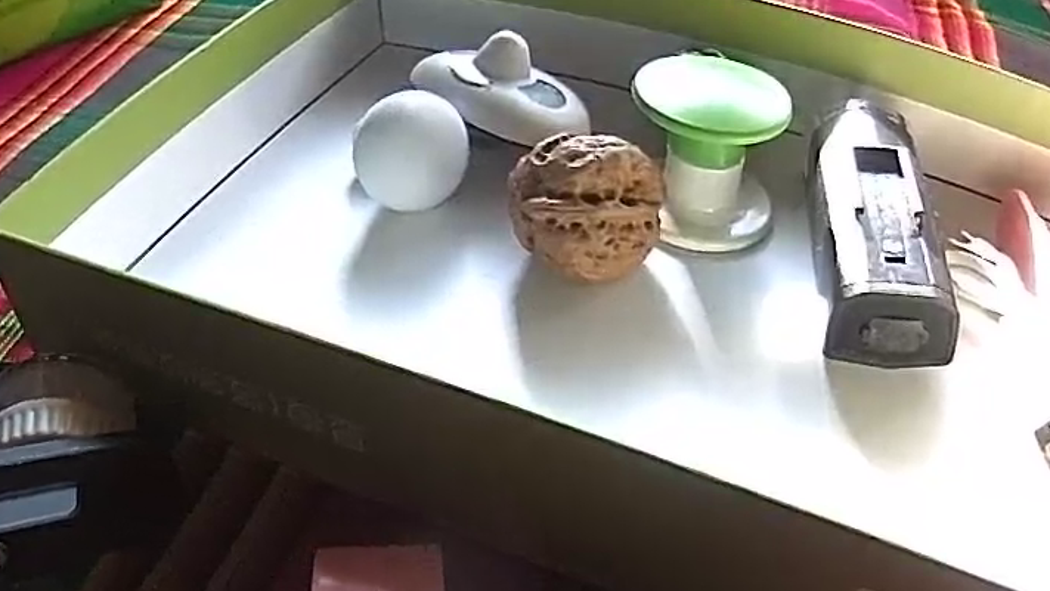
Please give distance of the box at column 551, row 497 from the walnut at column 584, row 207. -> roughly 2.5 in
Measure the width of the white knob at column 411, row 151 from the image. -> roughly 1.0 in
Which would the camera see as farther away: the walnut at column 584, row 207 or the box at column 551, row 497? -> the walnut
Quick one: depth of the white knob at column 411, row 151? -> roughly 7.2 in
